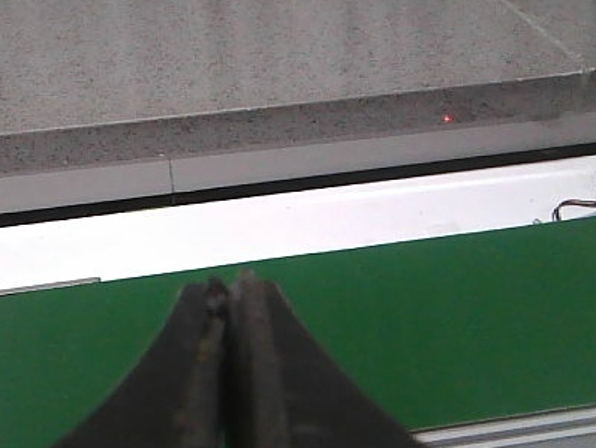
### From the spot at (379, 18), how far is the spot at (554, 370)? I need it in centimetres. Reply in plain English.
Around 47.2 cm, point to point.

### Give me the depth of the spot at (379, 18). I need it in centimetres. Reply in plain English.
Its depth is about 78.8 cm.

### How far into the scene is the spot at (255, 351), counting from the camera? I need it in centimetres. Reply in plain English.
It's roughly 9.6 cm from the lens.

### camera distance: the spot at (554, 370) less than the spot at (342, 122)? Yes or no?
yes

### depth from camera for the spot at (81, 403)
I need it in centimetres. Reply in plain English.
Somewhere near 41.0 cm.

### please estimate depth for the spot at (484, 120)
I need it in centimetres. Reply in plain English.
About 68.3 cm from the camera.

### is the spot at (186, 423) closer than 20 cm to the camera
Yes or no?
yes

